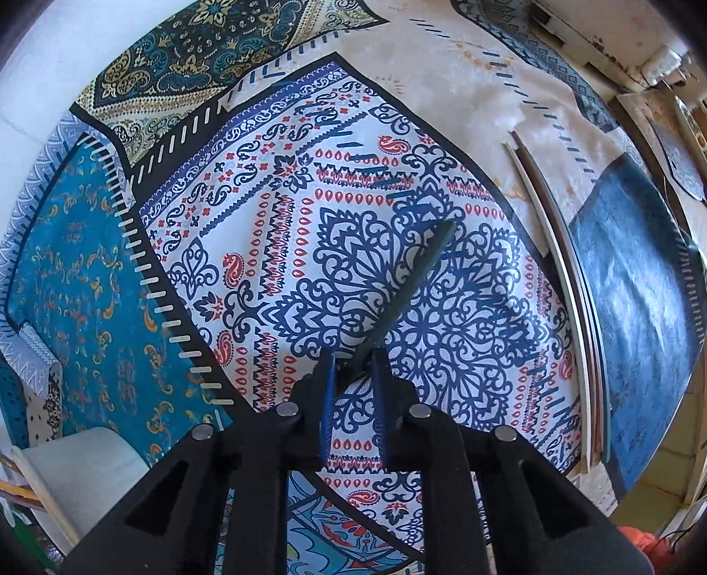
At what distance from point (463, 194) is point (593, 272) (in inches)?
4.28

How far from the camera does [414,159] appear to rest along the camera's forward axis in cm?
13.8

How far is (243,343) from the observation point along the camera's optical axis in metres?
0.127

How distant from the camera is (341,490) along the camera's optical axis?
120 millimetres

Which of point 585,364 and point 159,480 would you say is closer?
point 159,480

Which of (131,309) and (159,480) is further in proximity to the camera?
(131,309)

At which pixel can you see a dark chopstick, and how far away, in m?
(409,285), 0.132 m

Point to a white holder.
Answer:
(79, 471)

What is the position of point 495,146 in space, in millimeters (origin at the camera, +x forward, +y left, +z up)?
(137, -86, 85)

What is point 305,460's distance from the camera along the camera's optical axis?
6.2 cm

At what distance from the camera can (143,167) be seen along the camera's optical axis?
139mm

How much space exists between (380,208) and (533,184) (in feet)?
0.322

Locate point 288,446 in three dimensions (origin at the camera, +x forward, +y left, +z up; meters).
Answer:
(0.065, 0.017, -0.043)

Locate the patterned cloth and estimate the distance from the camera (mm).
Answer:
[246,249], 133 mm

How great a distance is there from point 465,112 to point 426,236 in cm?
9.3

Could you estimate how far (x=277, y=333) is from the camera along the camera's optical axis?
129 mm

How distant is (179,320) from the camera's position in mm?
129

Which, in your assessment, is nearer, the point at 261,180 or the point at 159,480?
the point at 159,480

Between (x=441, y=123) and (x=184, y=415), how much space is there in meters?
0.226

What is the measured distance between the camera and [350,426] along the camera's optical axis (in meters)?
0.125
